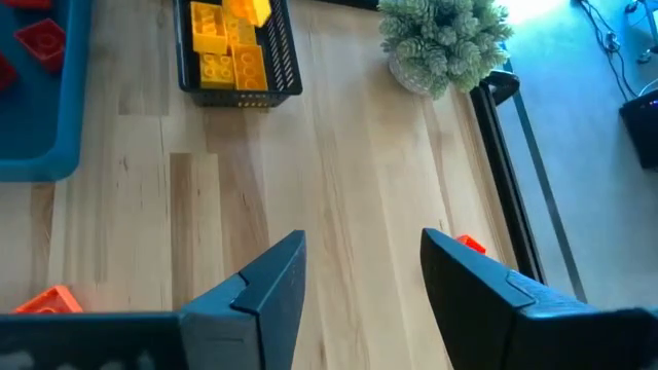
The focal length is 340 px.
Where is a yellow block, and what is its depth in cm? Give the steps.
Position in the image: (209, 29)
Edges: (192, 28), (224, 26)
Size in the image = √((224 - 192)² + (28 - 26)²) = 32 px
True size ≈ 3.2 cm
Depth = focal length × true size / size in the image = 340 × 3.2 / 32 = 34.0 cm
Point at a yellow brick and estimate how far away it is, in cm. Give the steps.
Position in the image: (216, 68)
Edges: (199, 71), (232, 71)
Size in the image = 232 - 199 = 33 px
True size ≈ 3.2 cm
Depth = focal length × true size / size in the image = 340 × 3.2 / 33 = 33.0 cm
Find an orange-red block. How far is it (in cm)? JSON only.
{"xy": [56, 301], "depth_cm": 24.2}
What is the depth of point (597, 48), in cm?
245.7
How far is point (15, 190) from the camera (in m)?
0.268
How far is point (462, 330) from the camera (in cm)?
7.9
